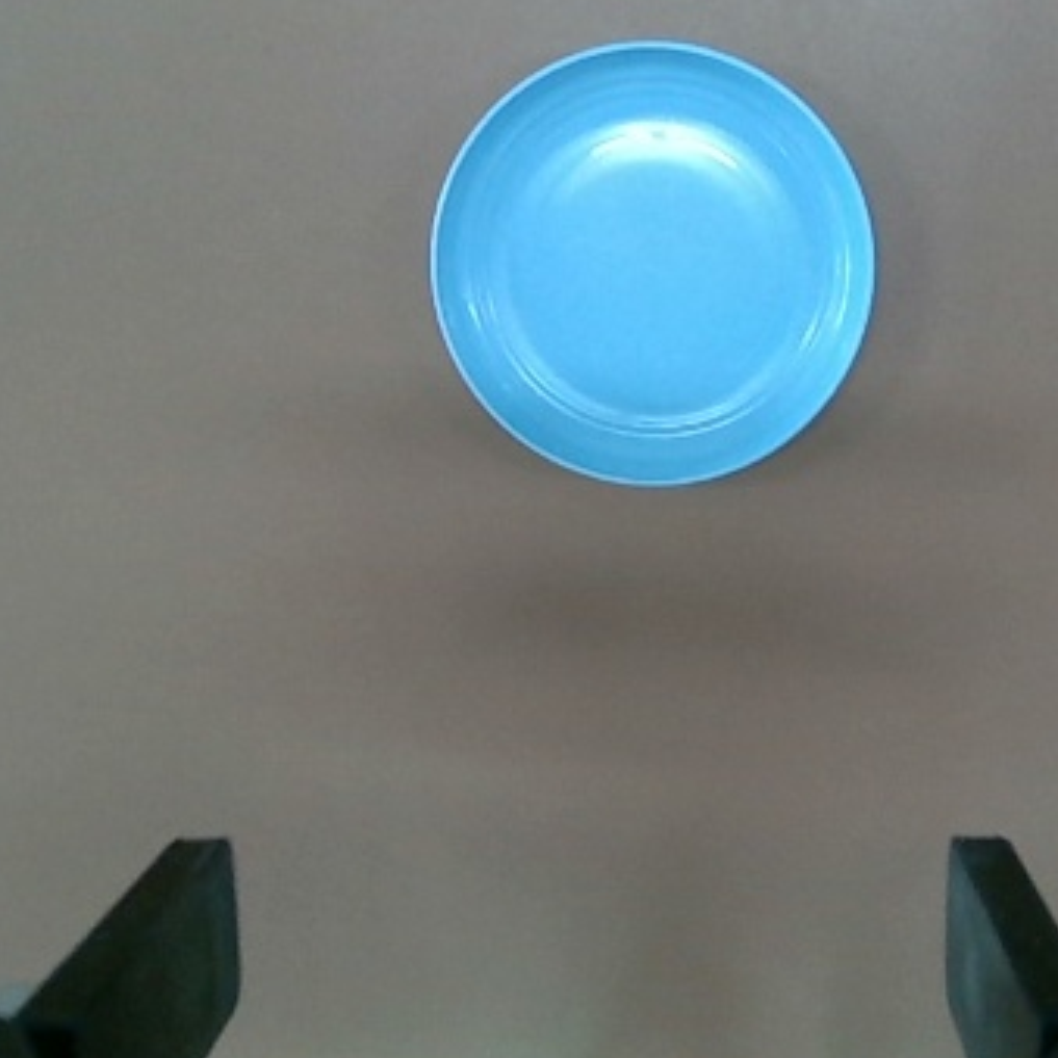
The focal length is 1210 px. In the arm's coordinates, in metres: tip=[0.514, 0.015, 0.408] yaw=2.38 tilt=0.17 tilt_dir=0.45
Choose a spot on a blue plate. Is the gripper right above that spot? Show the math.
Blue plate: at (650, 223)
Spot straight below the gripper: (701, 323)
Offset right in the picture ≈ -0.023 m
Offset up in the picture ≈ 0.046 m
Picture right, in the arm's axes = (cos(yaw), sin(yaw)) = (cos(2.38), sin(2.38)) = (-0.724, 0.690)
Picture up, in the arm's axes = (-sin(yaw), cos(yaw)) = (-0.690, -0.724)
Move = offset right · picture right + offset up · picture up = -0.023 · (-0.724, 0.690) + 0.046 · (-0.690, -0.724) = (-0.015, -0.049) m
New position = tip + move = (0.514, 0.015) + (-0.015, -0.049) = (0.499, -0.034) m
Distance to move = √((-0.015)² + (-0.049)²) = 0.051 m
Lined up (within 0.02 m)? 0.051 ≥ 0.02, so no
